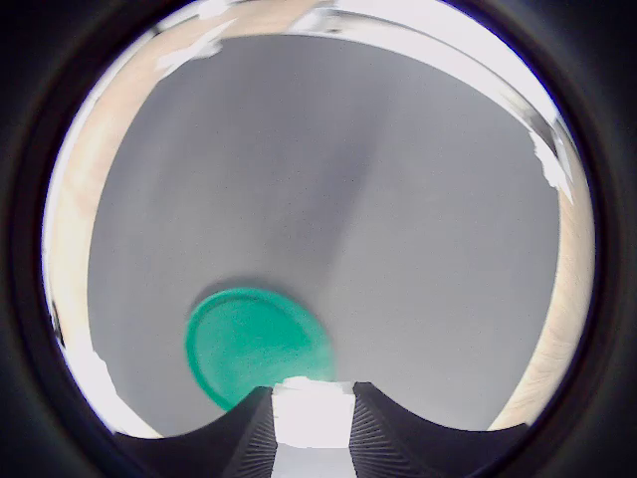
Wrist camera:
<question>Compute the norm of the vector from point (475,140) to point (326,449). In cm, please.</question>
<answer>22.4 cm.</answer>
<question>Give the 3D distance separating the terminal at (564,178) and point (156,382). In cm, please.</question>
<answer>Not found.</answer>
<question>What distance is the green lid from the camera at, in cm?</question>
<answer>13.5 cm.</answer>
<question>Can you estimate how far point (345,166) is from point (467,419), in cm?</question>
<answer>19.3 cm.</answer>
